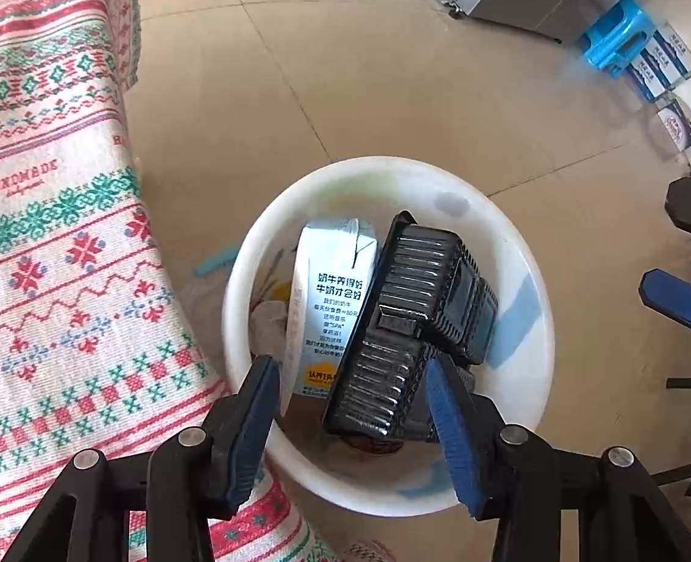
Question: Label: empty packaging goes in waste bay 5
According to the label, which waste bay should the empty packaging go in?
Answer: The empty packaging should go in waste bay 5.

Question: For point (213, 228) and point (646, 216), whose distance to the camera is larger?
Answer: point (646, 216)

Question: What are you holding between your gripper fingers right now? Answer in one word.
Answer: Nothing

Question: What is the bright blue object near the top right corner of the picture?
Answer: It looks like a small blue plastic stool.

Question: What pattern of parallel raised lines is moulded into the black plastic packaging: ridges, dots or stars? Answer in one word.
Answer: Ridges

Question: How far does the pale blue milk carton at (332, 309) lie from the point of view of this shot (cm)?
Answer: 16.1

